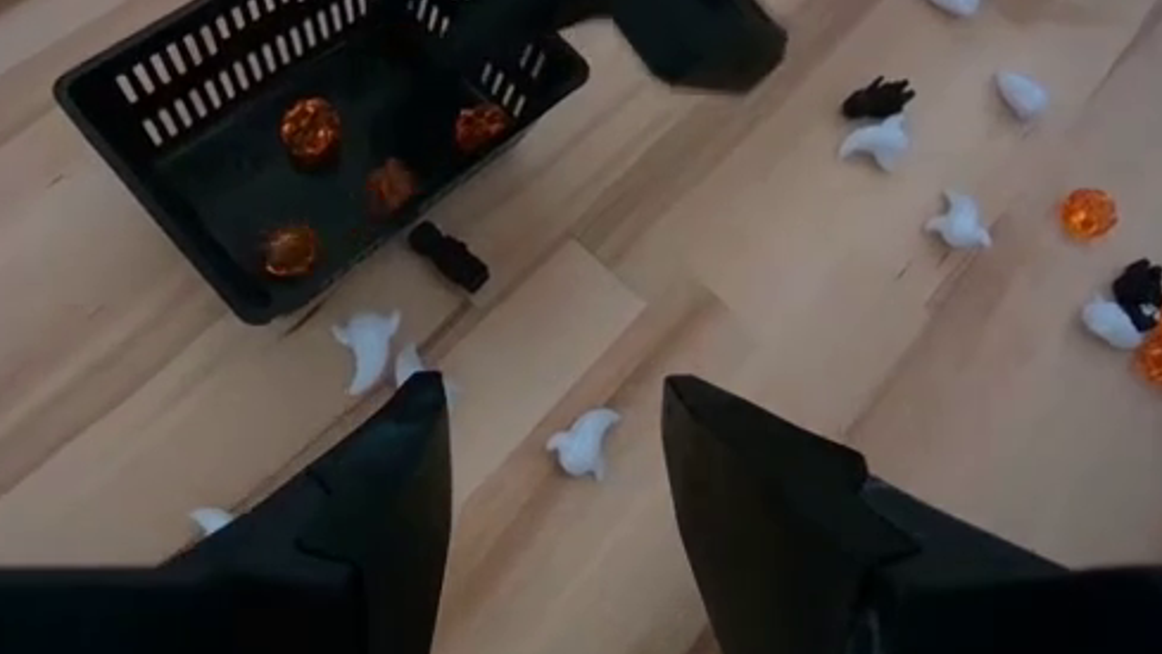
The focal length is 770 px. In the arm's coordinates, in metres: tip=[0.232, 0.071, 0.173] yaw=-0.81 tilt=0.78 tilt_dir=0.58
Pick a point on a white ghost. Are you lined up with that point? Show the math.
White ghost: pixel (576, 443)
Where the gripper would land if it went straight down: (446, 539)
Offset right in the image ≈ 0.047 m
Offset up in the image ≈ 0.033 m
Image right, in the arm's axes = (cos(yaw), sin(yaw)) = (cos(-0.81), sin(-0.81)) = (0.689, -0.724)
Image up, in the arm's axes = (-sin(yaw), cos(yaw)) = (0.724, 0.689)
Move = offset right × image right + offset up × image up = 0.047 × (0.689, -0.724) + 0.033 × (0.724, 0.689) = (0.056, -0.011) m
Target = tip + move = (0.232, 0.071) + (0.056, -0.011) = (0.288, 0.060) m
Distance to move = √(0.056² + (-0.011)²) = 0.057 m
Lined up (within 0.02 m)? 0.057 ≥ 0.02, so no
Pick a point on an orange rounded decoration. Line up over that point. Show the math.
Orange rounded decoration: pixel (1087, 208)
Where the gripper would land if it went straight down: (446, 539)
Offset right in the image ≈ 0.300 m
Offset up in the image ≈ 0.152 m
Image right, in the arm's axes = (cos(yaw), sin(yaw)) = (cos(-0.81), sin(-0.81)) = (0.689, -0.724)
Image up, in the arm's axes = (-sin(yaw), cos(yaw)) = (0.724, 0.689)
Move = offset right × image right + offset up × image up = 0.300 × (0.689, -0.724) + 0.152 × (0.724, 0.689) = (0.317, -0.112) m
Target = tip + move = (0.232, 0.071) + (0.317, -0.112) = (0.549, -0.041) m
Distance to move = √(0.317² + (-0.112)²) = 0.336 m
Lined up to begin with (within 0.02 m)? 0.336 ≥ 0.02, so no
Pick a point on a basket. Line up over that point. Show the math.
Basket: pixel (286, 39)
Where the gripper would land if it went straight down: (446, 539)
Offset right in the image ≈ -0.075 m
Offset up in the image ≈ 0.191 m
Image right, in the arm's axes = (cos(yaw), sin(yaw)) = (cos(-0.81), sin(-0.81)) = (0.689, -0.724)
Image up, in the arm's axes = (-sin(yaw), cos(yaw)) = (0.724, 0.689)
Move = offset right × image right + offset up × image up = -0.075 × (0.689, -0.724) + 0.191 × (0.724, 0.689) = (0.087, 0.186) m
Target = tip + move = (0.232, 0.071) + (0.087, 0.186) = (0.319, 0.257) m
Distance to move = √(0.087² + 0.186²) = 0.205 m
Lined up to begin with (within 0.02 m)? 0.205 ≥ 0.02, so no
